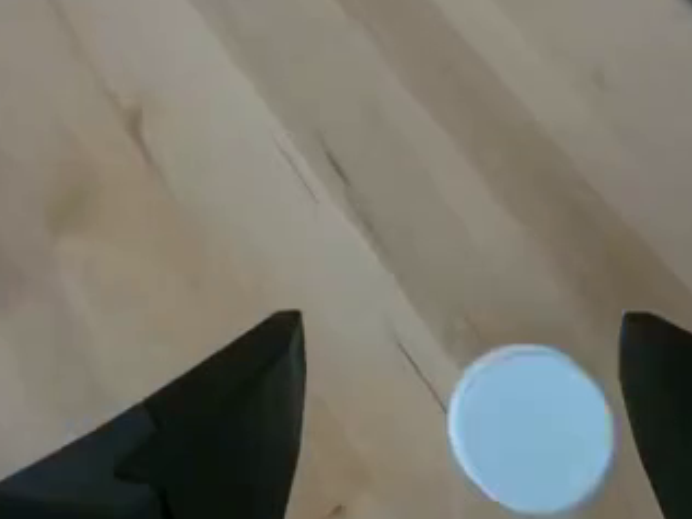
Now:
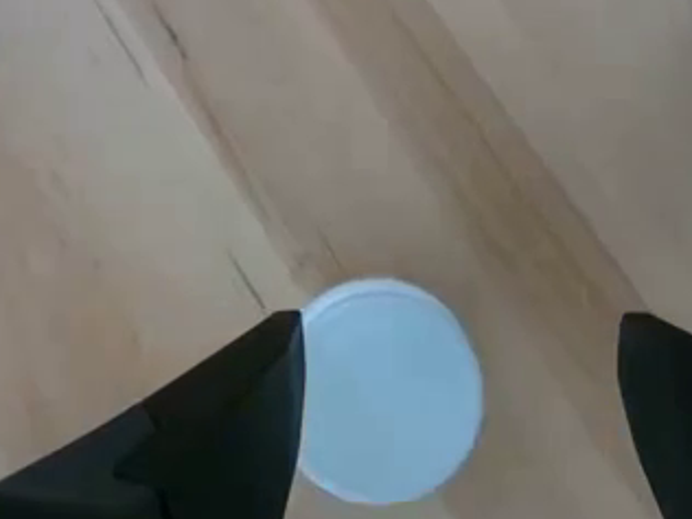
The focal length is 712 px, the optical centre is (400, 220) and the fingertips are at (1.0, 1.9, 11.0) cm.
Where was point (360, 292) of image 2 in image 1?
[501, 356]
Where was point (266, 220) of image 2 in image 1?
[419, 305]
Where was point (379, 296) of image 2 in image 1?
[518, 358]
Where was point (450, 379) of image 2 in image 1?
[583, 421]
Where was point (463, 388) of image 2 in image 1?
[595, 427]
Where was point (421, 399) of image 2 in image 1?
[565, 429]
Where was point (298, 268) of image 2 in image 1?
[449, 342]
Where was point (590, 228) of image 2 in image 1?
out of view
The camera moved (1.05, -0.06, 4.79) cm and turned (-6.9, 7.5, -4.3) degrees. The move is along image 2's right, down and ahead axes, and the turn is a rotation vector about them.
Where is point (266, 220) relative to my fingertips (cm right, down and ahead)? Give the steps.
Same point in image 1: (419, 305)
Lens distortion: small
Without the rotation = (419, 305) rotated by (6.9, -7.5, 4.3) degrees = (322, 217)
Disparity in x = 322 − 266 = 56 px
Pixels from centre = 322 − 400 = -78 px
Depth = (focal length × move right − pixels from centre × move ahead) / disparity = (712 × 1.05 − (-78) × 4.79) / 56 = (747.6 − (-373.62)) / 56 = 1121.22 / 56 = 20.0 cm
Right of the camera = (x − centre x) × depth / focal length = (266 − 400) × 20.0 / 712 = -3.8 cm
Down from the camera = (y − centre y) × depth / focal length = (220 − 220) × 20.0 / 712 = 0.0 cm
Offset = (right, down, depth) − fingertips = (-3.8, 0.0, 20.0) − (1.0, 1.9, 11.0) = (-4.8, -1.9, 9.0) cm
If I closed now, would that point be between the fingertips? no
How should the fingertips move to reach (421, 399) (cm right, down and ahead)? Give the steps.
Same point in image 1: (565, 429)
Lens distortion: small
Without the rotation = (565, 429) rotated by (6.9, -7.5, 4.3) degrees = (454, 343)
Disparity in y = 343 − 399 = -56 px
Pixels from centre = 343 − 220 = 123 px
Depth = (focal length × move down − pixels from centre × move ahead) / disparity = (712 × (-0.06) − 123 × 4.79) / (-56) = (-42.72 − 589.17) / (-56) = -631.89 / (-56) = 11.3 cm
Right of the camera = (x − centre x) × depth / focal length = (421 − 400) × 11.3 / 712 = 0.3 cm
Down from the camera = (y − centre y) × depth / focal length = (399 − 220) × 11.3 / 712 = 2.8 cm
Offset = (right, down, depth) − fingertips = (0.3, 2.8, 11.3) − (1.0, 1.9, 11.0) = (-0.7, 0.9, 0.3) cm
If I closed now, would that point be between the fingertips? maybe
